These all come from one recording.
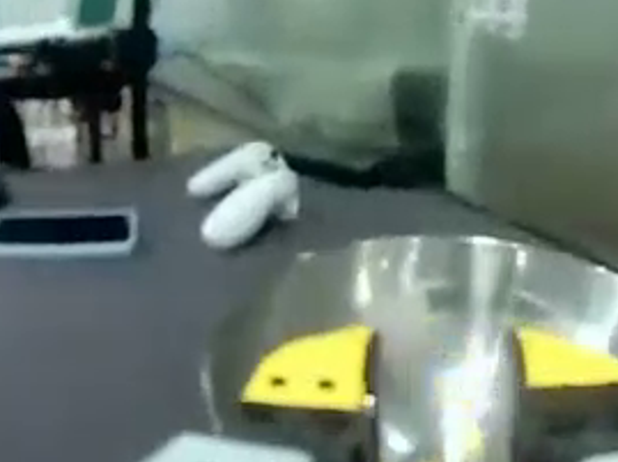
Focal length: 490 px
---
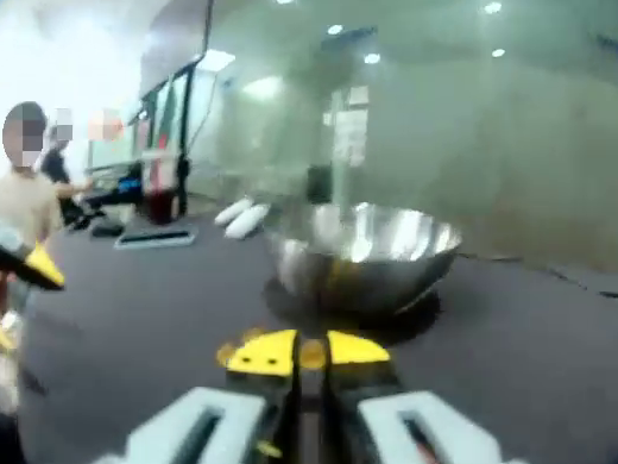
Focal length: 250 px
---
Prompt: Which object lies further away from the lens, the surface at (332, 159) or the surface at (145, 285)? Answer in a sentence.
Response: My answer is the surface at (332, 159).

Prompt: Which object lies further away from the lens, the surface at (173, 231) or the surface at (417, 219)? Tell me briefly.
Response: Probably the surface at (173, 231).

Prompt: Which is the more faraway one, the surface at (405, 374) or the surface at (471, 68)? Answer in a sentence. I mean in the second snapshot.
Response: The more distant is the surface at (471, 68).

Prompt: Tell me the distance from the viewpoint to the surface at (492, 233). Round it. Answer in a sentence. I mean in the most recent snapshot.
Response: The surface at (492, 233) sits about 46 cm away.

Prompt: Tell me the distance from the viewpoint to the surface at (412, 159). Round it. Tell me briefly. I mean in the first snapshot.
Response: Roughly 72 cm.

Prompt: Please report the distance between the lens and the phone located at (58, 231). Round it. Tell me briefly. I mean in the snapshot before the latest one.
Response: Somewhere near 44 cm.

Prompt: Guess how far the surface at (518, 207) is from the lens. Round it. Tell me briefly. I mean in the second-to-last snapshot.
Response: Roughly 59 cm from the viewpoint.

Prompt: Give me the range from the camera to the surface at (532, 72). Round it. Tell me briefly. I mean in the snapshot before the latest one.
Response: About 51 cm.

